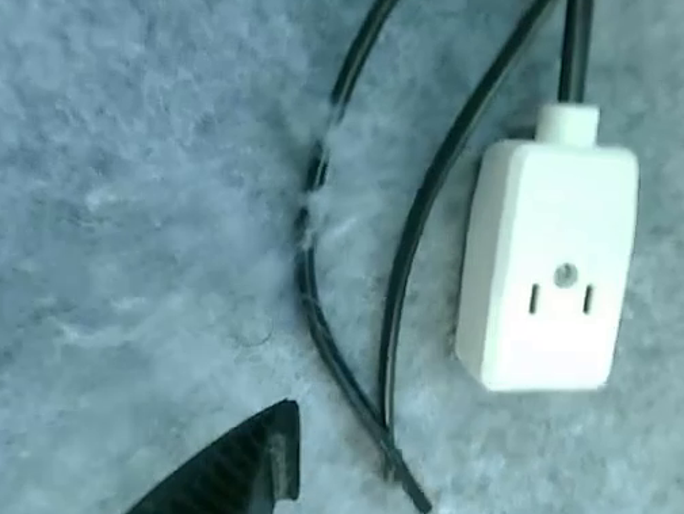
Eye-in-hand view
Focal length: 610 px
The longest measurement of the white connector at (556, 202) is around 5.5 centimeters.
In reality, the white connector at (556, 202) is 3.2 centimeters wide.
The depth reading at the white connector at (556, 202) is 11.3 centimeters.
